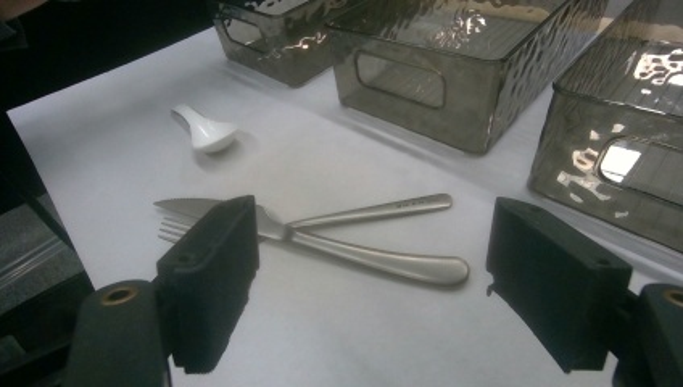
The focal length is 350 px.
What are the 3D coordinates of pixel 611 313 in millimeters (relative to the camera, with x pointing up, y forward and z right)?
(-23, 67, 52)

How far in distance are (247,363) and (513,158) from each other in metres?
0.224

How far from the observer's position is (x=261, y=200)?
0.266 metres

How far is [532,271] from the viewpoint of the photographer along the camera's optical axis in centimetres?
8.2

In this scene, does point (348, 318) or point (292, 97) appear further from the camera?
point (292, 97)

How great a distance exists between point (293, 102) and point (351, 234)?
0.602ft

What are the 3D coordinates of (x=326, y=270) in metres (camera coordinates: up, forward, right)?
(-0.047, 0.215, -0.009)

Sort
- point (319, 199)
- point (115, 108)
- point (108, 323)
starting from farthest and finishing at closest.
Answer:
point (115, 108), point (319, 199), point (108, 323)

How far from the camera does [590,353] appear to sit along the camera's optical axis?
70 mm

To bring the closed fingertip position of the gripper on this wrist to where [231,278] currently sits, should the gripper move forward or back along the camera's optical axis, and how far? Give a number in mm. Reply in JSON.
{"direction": "back", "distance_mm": 34}

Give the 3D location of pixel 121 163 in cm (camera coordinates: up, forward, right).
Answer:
(2.8, 32.6, -20.5)

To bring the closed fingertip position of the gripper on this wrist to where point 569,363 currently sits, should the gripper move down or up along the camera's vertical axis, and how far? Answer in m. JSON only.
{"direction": "down", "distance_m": 0.029}

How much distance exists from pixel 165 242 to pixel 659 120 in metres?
0.293

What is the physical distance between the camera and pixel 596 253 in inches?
2.76

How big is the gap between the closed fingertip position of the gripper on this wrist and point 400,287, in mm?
102

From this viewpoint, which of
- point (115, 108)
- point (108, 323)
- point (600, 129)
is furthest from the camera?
point (115, 108)

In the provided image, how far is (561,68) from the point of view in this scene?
32.6cm

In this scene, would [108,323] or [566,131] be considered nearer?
[108,323]

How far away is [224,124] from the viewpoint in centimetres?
32.5

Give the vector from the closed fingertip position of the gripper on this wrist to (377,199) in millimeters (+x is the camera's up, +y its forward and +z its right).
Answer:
(3, 138, 17)

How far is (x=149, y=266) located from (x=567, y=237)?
0.244 m

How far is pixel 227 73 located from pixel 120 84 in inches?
5.81

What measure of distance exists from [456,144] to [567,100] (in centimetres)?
9.2

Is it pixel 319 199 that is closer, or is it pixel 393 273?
pixel 393 273

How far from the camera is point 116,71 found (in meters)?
0.479

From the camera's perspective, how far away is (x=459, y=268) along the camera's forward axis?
7.80 inches

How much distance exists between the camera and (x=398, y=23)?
0.360 m
